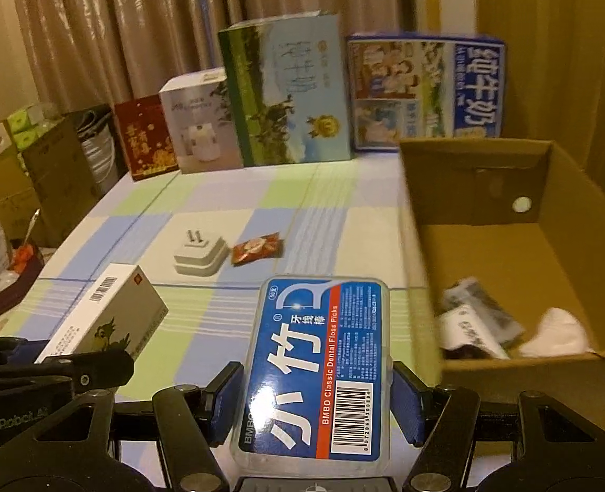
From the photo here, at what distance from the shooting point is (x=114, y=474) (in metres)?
0.05

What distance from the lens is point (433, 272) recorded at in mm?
442

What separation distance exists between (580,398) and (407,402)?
0.632 feet

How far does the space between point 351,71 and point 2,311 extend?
1122 mm

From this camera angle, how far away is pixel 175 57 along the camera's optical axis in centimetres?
147.0

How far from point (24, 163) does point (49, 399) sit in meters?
1.25

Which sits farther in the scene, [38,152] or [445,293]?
[38,152]

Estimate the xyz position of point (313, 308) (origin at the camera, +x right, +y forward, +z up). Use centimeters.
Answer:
(0.4, 13.8, -2.2)

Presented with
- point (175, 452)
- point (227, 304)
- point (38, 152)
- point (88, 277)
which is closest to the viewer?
point (175, 452)

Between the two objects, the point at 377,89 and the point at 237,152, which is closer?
the point at 377,89

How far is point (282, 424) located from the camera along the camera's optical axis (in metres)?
0.11

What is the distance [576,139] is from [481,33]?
326mm

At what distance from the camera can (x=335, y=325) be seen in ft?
0.43

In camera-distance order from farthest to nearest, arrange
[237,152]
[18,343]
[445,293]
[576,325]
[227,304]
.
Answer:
[237,152] > [227,304] > [445,293] > [576,325] > [18,343]

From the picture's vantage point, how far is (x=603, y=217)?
31.0 cm

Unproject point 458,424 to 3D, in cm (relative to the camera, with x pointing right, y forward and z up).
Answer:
(3.3, 7.3, -3.8)

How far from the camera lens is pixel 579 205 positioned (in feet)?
1.19

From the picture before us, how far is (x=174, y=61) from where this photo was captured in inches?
58.94

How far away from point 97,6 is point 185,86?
47.60 inches

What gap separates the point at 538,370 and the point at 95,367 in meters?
0.23

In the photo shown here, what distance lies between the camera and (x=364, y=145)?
0.71m

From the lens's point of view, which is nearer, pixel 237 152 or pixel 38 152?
pixel 237 152

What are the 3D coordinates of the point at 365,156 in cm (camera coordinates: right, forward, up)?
(11.6, 71.2, 16.7)
